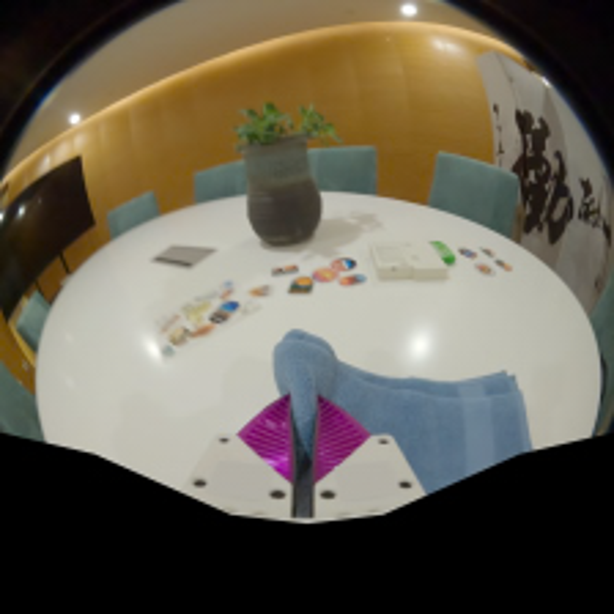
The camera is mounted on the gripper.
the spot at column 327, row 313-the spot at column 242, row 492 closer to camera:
The spot at column 242, row 492
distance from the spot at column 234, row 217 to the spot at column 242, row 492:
102.6 cm
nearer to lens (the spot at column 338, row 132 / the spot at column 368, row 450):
The spot at column 368, row 450
